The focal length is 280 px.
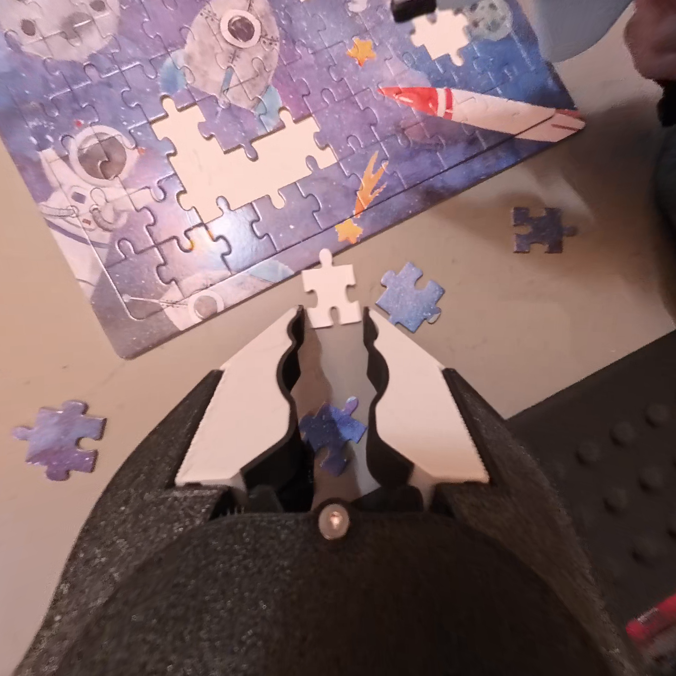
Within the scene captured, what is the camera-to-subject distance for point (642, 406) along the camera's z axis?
148 millimetres

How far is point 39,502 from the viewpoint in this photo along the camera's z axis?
13.8 centimetres

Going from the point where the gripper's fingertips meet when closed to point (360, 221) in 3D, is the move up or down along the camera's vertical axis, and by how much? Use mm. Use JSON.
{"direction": "up", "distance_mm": 51}

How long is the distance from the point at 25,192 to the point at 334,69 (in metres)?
0.178

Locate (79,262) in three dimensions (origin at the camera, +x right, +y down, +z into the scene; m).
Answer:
(-0.133, -0.039, 0.146)

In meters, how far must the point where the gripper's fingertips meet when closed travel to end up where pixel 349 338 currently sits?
0.017

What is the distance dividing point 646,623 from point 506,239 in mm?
198

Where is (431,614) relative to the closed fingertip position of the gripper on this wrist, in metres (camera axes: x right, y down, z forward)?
(0.014, 0.055, -0.111)

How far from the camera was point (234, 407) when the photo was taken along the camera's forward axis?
7.9 centimetres

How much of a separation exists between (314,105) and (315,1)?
0.206 feet

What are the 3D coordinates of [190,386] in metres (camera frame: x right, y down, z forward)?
(-0.077, 0.025, 0.148)

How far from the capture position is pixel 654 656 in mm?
132

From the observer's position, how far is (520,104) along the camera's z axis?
0.172 m

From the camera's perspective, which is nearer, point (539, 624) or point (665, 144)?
point (539, 624)

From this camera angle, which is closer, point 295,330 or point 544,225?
point 295,330

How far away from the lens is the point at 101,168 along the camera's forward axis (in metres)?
0.149

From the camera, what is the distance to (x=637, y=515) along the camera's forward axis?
13.8cm

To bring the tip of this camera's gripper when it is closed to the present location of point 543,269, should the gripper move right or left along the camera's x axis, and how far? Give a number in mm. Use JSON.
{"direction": "right", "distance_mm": 122}

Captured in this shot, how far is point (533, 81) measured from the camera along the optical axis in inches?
6.84

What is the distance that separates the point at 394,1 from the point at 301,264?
10.3 cm

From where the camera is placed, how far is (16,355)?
14.1 cm

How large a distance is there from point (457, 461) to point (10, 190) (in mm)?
235

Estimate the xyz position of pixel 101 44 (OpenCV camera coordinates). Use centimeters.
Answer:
(-12.7, -15.7, 15.2)

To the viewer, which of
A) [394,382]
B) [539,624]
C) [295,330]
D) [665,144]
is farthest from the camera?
[665,144]

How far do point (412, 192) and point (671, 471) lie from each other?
0.196 m

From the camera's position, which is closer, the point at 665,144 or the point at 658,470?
the point at 658,470

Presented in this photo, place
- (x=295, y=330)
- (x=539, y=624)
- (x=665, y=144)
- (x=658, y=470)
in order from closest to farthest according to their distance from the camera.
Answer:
(x=539, y=624) → (x=295, y=330) → (x=658, y=470) → (x=665, y=144)
